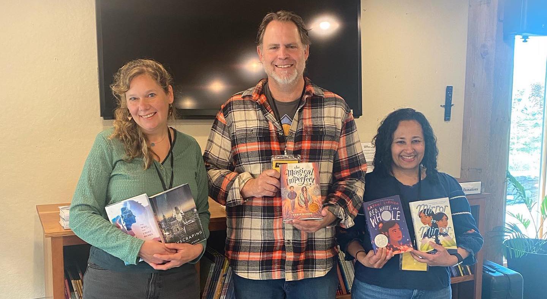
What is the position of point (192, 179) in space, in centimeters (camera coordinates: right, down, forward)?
(-28, 10, 158)

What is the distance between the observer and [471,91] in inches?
125

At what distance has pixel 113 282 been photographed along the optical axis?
1437mm

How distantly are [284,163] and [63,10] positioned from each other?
4.49 ft

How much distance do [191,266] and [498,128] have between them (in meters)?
2.45

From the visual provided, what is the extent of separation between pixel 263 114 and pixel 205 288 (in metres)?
0.93

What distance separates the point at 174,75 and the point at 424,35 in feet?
5.55

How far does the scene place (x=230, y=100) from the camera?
1735 millimetres

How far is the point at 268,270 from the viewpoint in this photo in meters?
1.62

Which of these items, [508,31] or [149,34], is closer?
[149,34]

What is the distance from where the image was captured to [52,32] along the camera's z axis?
2.15m

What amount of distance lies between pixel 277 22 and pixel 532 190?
9.48 feet

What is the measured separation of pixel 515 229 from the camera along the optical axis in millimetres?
3139

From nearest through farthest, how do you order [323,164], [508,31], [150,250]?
[150,250] < [323,164] < [508,31]

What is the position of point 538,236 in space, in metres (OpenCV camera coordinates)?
(2.08, 0.68, 3.62)

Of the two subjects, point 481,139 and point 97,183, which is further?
point 481,139

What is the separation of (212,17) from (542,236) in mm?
2812

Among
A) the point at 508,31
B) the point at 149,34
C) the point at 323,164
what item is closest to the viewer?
the point at 323,164

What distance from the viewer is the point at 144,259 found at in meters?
1.42

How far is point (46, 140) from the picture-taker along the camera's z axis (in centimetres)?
218

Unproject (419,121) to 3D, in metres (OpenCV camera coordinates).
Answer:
(0.57, -0.11, 1.79)

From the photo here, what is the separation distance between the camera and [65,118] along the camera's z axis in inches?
86.7

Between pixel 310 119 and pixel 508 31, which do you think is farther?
pixel 508 31
